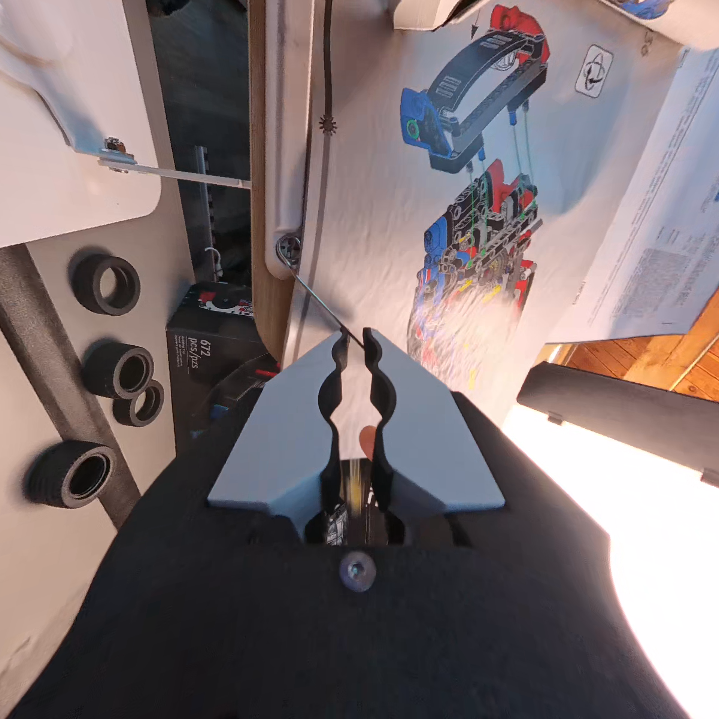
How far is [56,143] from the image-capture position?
17.6 centimetres

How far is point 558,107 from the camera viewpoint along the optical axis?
0.138 metres

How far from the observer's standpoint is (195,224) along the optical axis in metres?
0.421

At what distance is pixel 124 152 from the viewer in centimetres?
21.1

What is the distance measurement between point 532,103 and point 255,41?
0.116m

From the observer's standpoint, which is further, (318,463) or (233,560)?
(318,463)

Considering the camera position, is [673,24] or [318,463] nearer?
[318,463]

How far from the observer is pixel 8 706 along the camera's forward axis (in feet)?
0.667

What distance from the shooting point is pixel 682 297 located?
287 mm

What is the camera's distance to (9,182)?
0.157 m

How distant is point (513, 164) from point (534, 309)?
93 mm

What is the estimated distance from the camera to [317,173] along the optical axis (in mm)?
118

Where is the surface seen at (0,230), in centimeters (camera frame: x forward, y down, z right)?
(15.7, -6.7, -18.6)

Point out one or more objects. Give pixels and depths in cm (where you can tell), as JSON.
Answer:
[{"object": "thin wire page holder", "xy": [319, 301]}, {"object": "black Lego box", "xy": [210, 334], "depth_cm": 29.7}]

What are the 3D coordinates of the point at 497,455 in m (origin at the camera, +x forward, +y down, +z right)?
(0.074, 0.024, 0.034)

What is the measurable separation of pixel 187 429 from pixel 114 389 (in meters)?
0.127

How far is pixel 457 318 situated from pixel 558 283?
0.080m

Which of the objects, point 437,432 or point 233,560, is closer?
point 233,560
